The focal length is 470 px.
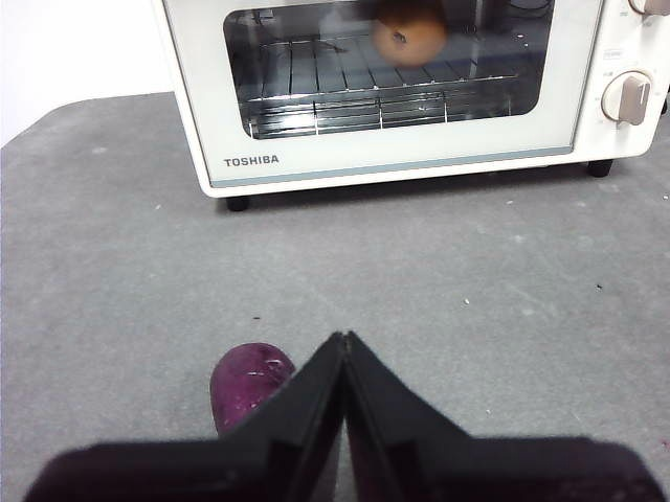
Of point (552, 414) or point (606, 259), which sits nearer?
point (552, 414)

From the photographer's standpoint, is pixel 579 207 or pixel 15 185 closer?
pixel 579 207

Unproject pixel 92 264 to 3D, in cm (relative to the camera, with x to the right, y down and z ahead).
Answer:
(-19.1, 1.0, 36.4)

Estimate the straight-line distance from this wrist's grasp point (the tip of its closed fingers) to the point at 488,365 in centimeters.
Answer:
15.9

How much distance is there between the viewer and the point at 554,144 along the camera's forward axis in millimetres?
381

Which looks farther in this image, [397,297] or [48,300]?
[48,300]

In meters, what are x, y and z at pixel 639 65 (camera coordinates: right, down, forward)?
(0.213, -0.135, 0.343)

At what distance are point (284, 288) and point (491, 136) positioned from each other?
0.200 meters

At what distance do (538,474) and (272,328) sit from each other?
252 millimetres

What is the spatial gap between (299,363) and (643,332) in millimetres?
195

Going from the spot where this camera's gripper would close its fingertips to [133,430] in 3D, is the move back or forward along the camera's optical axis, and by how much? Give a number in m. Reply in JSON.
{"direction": "forward", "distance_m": 0.118}

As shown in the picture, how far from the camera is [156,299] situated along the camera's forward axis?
32.5cm

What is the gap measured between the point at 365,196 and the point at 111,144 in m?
0.337

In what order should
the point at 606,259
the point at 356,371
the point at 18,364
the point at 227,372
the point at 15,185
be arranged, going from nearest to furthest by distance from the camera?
the point at 356,371 < the point at 227,372 < the point at 18,364 < the point at 606,259 < the point at 15,185

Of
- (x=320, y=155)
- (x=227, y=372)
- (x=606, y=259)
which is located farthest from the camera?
(x=320, y=155)

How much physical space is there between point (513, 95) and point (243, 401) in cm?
28.9

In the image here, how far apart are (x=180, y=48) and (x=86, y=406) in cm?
22.8

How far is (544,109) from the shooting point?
0.363m

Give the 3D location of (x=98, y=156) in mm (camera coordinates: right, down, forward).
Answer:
(-274, -107, 538)

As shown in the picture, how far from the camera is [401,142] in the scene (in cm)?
37.1

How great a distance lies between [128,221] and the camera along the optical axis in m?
0.414

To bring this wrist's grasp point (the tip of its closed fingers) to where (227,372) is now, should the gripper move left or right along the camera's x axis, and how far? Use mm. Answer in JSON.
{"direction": "left", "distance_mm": 55}

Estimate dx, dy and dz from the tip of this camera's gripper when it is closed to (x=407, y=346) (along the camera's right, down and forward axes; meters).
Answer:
(0.036, 0.025, 0.150)

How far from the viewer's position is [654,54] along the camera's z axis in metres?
0.339

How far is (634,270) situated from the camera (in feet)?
1.029

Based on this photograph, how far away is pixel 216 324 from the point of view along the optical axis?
300 mm

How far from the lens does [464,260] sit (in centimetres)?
33.5
